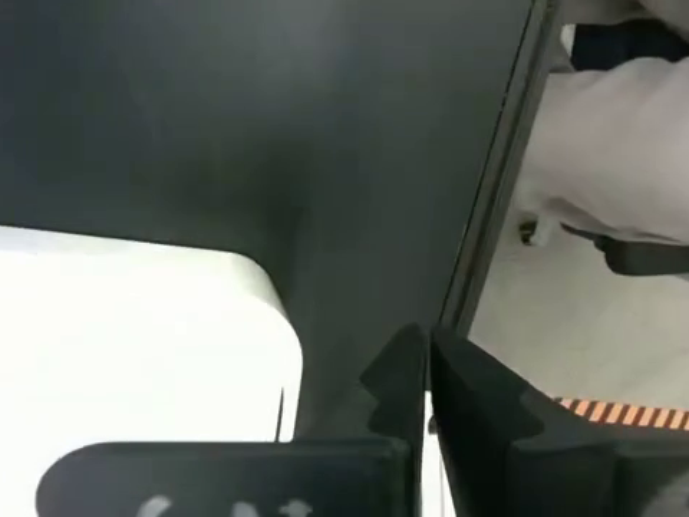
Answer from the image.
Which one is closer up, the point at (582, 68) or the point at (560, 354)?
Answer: Looks like the point at (582, 68).
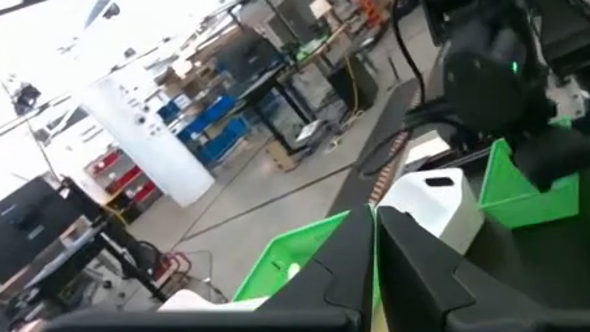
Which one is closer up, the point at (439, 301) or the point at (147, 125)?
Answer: Looks like the point at (439, 301).
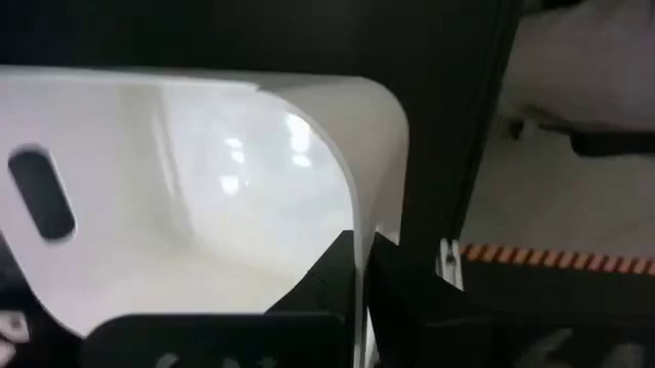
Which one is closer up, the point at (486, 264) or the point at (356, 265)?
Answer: Looks like the point at (356, 265).
